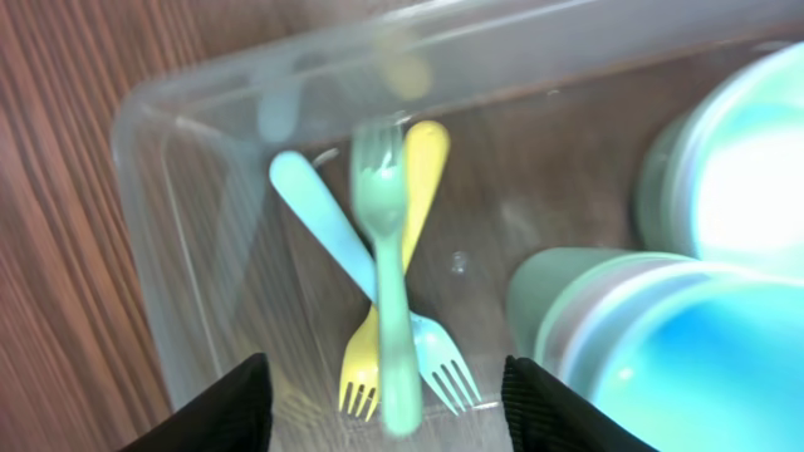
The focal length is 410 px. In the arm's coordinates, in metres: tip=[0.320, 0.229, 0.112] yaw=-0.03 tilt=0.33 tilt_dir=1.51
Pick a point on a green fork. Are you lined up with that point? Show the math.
Green fork: at (378, 142)
Going straight down, the gripper lands at: (397, 274)
Error right in the image ≈ -0.010 m
Error up in the image ≈ 0.066 m
Image right, in the arm's axes = (cos(yaw), sin(yaw)) = (cos(-0.03), sin(-0.03)) = (1.000, -0.030)
Image up, in the arm's axes = (-sin(yaw), cos(yaw)) = (0.030, 1.000)
Move = error right × image right + error up × image up = -0.010 × (1.000, -0.030) + 0.066 × (0.030, 1.000) = (-0.008, 0.066) m
New position = tip + move = (0.320, 0.229) + (-0.008, 0.066) = (0.312, 0.295) m
Length of the move = √((-0.008)² + 0.066²) = 0.066 m
Lined up (within 0.02 m)? 0.066 ≥ 0.02, so no
